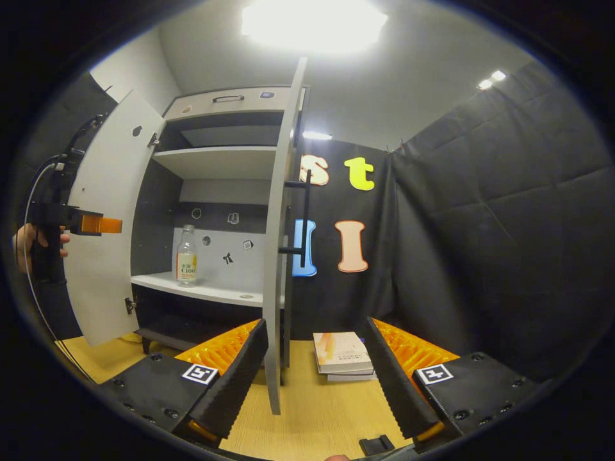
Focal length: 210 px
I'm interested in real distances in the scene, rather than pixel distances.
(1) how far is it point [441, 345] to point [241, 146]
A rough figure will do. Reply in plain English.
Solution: As the crow flies, point [441, 345] to point [241, 146] is 1.12 m.
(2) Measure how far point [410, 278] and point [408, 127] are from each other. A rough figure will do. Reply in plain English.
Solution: A string stretched from point [410, 278] to point [408, 127] would measure 1.35 m.
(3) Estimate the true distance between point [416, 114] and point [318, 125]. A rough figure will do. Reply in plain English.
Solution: The straight-line distance between point [416, 114] and point [318, 125] is 0.91 m.
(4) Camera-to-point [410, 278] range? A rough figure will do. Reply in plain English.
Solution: Point [410, 278] is at a depth of 0.90 m.
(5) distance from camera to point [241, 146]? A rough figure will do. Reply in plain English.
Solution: The camera sees point [241, 146] at a depth of 0.50 m.
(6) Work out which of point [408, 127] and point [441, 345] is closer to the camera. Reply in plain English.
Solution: Looking at point [408, 127] and point [441, 345], what sits nearer the lens is point [441, 345].
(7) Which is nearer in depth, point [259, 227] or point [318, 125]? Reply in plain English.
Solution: From the camera's viewpoint, the closer of point [259, 227] and point [318, 125] is point [259, 227].
